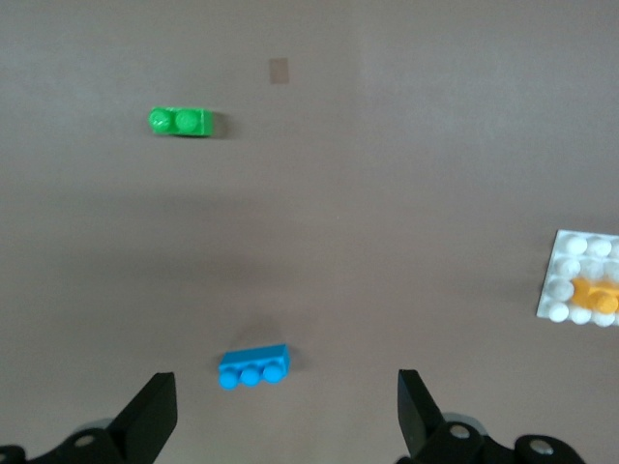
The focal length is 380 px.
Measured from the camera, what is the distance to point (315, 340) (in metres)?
0.55

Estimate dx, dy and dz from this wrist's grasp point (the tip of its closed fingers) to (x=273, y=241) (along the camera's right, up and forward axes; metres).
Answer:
(-0.044, 0.055, 0.354)

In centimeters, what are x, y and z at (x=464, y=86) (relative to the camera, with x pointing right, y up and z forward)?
(18.9, 18.6, 46.3)

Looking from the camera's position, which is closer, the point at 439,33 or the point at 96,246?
the point at 439,33

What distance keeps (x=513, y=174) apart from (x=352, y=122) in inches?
8.68

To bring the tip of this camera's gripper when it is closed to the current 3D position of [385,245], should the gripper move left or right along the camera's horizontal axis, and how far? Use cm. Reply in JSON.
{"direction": "right", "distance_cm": 11.0}

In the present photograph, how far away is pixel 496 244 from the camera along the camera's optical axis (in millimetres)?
509

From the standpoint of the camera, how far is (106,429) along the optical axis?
115 millimetres

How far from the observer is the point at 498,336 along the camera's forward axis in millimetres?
540

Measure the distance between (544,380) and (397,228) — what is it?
325 millimetres

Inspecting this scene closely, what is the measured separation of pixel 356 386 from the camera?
566 mm

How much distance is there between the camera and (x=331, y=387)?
56.8 centimetres

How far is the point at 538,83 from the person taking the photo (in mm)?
459

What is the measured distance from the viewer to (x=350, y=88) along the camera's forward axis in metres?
0.47

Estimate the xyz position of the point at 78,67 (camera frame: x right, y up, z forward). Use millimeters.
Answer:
(-298, 216, 474)

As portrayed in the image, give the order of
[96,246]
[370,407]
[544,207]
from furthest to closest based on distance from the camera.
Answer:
[370,407] > [96,246] > [544,207]

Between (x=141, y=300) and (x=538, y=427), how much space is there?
0.63m

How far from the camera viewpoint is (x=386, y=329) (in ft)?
1.78

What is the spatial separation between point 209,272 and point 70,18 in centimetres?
36.3

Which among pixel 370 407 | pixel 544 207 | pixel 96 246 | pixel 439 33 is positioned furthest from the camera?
pixel 370 407

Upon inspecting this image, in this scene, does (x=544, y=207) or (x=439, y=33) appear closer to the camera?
(x=439, y=33)

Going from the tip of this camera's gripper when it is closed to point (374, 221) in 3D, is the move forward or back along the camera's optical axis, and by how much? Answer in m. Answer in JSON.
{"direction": "forward", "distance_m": 0.342}

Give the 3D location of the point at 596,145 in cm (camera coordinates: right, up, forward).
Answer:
(36.2, 11.6, 47.4)

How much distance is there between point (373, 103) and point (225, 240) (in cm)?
26.7

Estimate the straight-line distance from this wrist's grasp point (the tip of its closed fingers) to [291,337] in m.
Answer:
0.40

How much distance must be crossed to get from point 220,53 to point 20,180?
32.6 cm
